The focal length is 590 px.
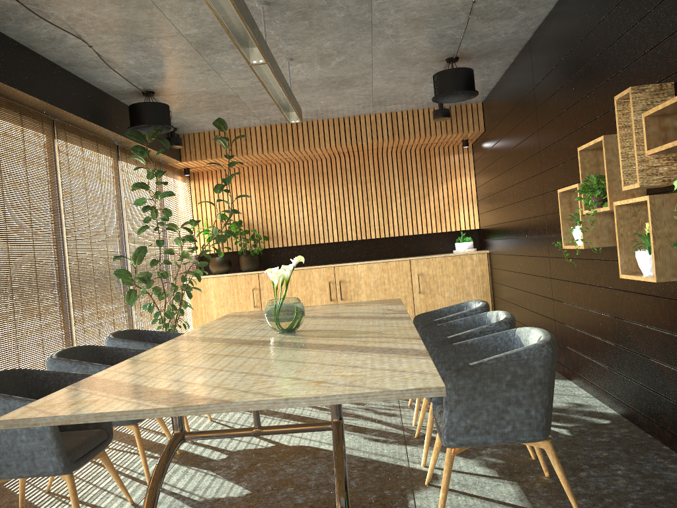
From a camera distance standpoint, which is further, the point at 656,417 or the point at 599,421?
the point at 599,421

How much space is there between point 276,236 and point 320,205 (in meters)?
0.95

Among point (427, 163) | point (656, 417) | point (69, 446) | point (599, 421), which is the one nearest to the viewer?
point (69, 446)

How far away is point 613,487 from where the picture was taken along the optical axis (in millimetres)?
3327

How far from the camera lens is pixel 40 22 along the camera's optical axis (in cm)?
463

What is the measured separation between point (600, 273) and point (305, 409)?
2909 mm

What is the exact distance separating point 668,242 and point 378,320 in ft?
6.61

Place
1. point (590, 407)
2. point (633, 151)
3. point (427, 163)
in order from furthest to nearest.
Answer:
point (427, 163) → point (590, 407) → point (633, 151)

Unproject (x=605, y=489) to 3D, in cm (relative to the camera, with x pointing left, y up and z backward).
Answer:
(-151, -133, -332)

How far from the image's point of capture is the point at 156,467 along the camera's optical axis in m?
2.80

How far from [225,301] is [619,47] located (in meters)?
7.03

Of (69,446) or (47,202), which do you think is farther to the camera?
(47,202)

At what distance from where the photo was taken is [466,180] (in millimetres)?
9910

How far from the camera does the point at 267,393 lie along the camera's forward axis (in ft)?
7.86

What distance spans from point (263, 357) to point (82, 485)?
76.6 inches

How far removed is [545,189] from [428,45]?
1.90 m

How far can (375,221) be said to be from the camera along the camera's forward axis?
10.00 m

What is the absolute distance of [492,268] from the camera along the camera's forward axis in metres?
9.16

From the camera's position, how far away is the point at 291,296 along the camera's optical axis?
948 cm

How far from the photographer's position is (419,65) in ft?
21.8

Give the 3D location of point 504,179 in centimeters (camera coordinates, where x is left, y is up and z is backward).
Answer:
(-220, 99, -780)

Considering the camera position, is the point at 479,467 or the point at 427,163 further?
the point at 427,163

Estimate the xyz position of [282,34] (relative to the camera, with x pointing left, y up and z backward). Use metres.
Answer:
(0.51, 2.00, -5.36)
